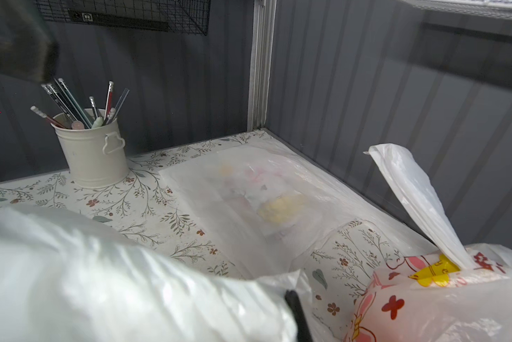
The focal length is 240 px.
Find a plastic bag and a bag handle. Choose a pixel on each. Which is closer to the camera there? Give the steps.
Plastic bag: at (462, 318), depth ≈ 19.1 cm
Bag handle: at (406, 177), depth ≈ 24.8 cm
Compare the depths: 19.1 < 24.8
Answer: plastic bag
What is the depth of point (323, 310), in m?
0.322
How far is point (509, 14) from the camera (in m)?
0.271
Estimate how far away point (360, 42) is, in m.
0.498
